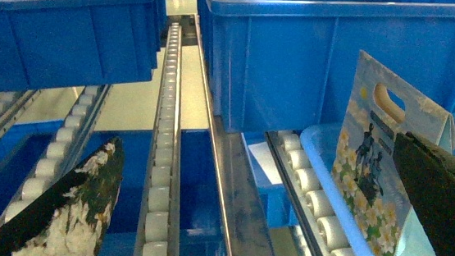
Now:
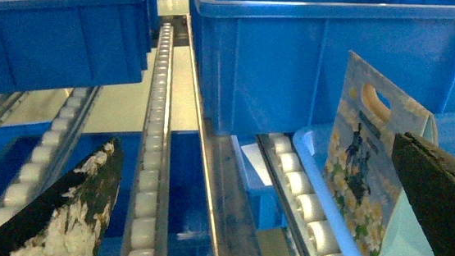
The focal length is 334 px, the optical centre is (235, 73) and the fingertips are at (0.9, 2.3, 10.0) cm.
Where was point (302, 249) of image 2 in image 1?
[311, 244]
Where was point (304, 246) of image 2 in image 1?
[314, 241]
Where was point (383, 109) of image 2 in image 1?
[396, 109]
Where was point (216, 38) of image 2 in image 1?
[227, 36]
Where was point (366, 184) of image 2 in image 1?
[378, 185]
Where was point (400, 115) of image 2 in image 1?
[416, 115]
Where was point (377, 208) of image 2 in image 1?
[391, 209]
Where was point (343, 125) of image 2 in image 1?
[353, 125]
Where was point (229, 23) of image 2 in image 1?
[240, 21]
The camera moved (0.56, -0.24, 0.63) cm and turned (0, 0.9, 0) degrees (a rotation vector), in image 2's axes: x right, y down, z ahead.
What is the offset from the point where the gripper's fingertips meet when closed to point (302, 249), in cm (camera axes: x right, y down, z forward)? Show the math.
In image 1: (311, 244)
Lens distortion: small
Without the rotation = (311, 244) rotated by (0, -0.9, 0) degrees = (306, 243)
Disparity in y = 243 - 249 = -6 px, too small to triangulate
Depth ~ 31.8 cm
Right of the camera ~ 6.4 cm
Down from the camera ~ 17.0 cm
From the fingertips = (right, down, depth) - fingertips = (6.4, 17.0, 31.8) - (0.9, 2.3, 10.0) = (5.5, 14.7, 21.8) cm
Between the fingers? no
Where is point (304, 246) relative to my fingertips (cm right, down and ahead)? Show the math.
In image 1: (314, 241)
Lens distortion: small
Without the rotation = (314, 241) rotated by (0, -0.9, 0) degrees = (308, 240)
Disparity in y = 240 - 246 = -6 px, too small to triangulate
Depth ~ 31.3 cm
Right of the camera ~ 6.5 cm
Down from the camera ~ 16.4 cm
From the fingertips = (right, down, depth) - fingertips = (6.5, 16.4, 31.3) - (0.9, 2.3, 10.0) = (5.6, 14.1, 21.3) cm
Between the fingers? no
